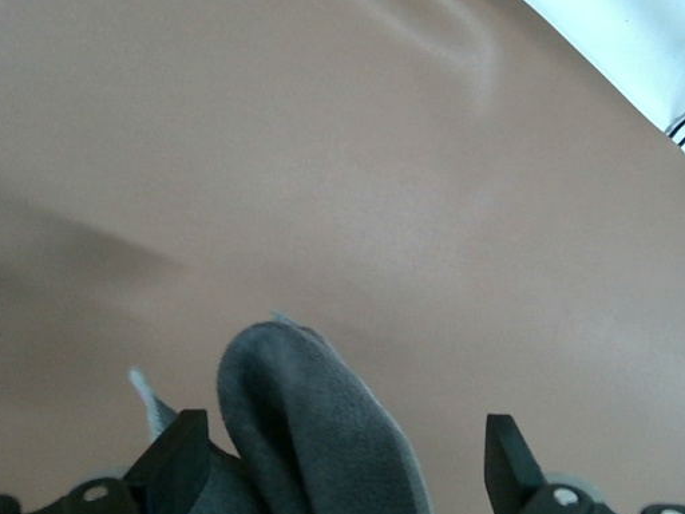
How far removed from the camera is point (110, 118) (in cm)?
42.9

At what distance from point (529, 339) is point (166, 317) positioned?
0.439 meters

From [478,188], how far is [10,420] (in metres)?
0.496

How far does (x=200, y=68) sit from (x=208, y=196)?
0.108 m

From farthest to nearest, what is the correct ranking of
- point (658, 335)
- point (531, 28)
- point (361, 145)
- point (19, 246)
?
point (658, 335) > point (531, 28) > point (361, 145) > point (19, 246)

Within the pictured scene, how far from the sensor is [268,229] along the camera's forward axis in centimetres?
49.6

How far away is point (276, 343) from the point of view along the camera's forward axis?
0.202m

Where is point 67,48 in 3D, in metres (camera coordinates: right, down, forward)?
(-0.210, -0.160, 0.409)

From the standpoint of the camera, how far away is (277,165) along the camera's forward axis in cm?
48.7

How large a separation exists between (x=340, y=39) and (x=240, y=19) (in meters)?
0.093

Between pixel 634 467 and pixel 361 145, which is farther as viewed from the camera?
pixel 634 467

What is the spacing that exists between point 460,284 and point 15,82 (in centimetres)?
45.8

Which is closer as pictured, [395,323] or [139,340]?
[139,340]

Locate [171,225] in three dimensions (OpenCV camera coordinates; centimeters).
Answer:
(-14.8, -2.8, 46.3)

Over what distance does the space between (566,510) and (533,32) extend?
57.7cm

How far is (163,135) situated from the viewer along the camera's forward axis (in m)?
0.446

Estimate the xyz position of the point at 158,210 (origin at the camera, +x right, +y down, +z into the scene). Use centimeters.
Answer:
(-15.8, -4.0, 45.7)

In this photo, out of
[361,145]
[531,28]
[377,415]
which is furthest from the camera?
[531,28]

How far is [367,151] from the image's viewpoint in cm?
51.7

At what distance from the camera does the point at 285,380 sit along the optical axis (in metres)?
0.190

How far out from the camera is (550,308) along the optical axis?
0.659 m

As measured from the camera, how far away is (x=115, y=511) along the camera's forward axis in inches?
4.25

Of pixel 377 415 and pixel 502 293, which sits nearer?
pixel 377 415
